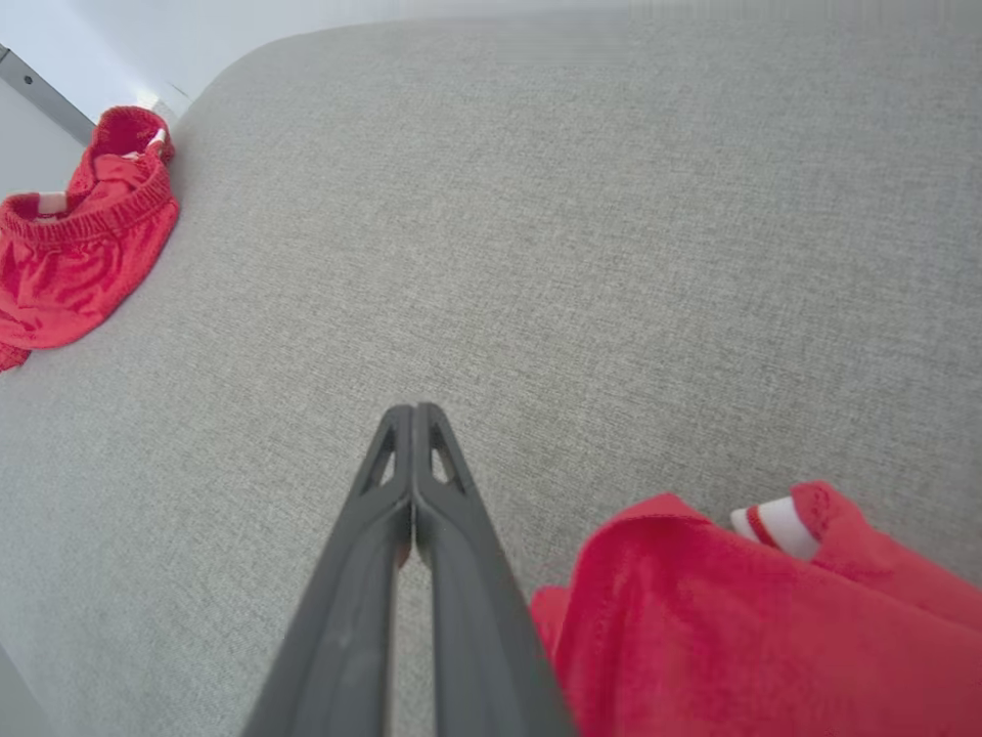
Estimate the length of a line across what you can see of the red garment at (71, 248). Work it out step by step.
Actual size ≈ 8.7 cm
Opposite edges: (24, 194), (118, 303)
Size in pixels = sqrt((118 - 24)^2 + (303 - 194)^2) = 144 px
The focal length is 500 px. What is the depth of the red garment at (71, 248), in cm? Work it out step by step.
Distance from the camera = focal length * actual size / size in pixels = 500 * 8.7 / 144 = 30.2 cm
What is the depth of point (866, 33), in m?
0.19
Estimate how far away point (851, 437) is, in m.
0.13
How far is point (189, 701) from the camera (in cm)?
20.1
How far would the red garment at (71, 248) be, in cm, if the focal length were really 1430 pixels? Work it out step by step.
Distance from the camera = focal length * actual size / size in pixels = 1430 * 8.7 / 144 = 86.4 cm
